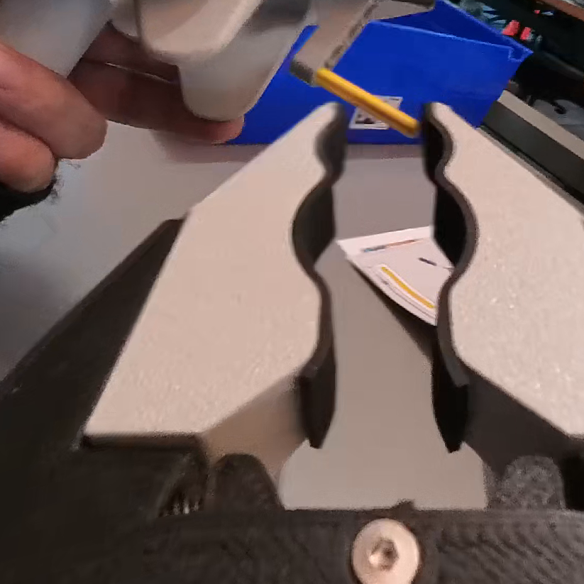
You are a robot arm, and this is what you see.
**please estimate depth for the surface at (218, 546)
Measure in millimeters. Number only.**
59

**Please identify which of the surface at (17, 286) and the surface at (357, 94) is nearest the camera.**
surface at (357, 94)

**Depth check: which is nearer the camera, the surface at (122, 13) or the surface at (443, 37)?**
surface at (122, 13)

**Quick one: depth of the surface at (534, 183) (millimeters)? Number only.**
94

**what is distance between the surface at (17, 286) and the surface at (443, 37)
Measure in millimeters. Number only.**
308

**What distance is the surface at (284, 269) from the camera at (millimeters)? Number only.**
87

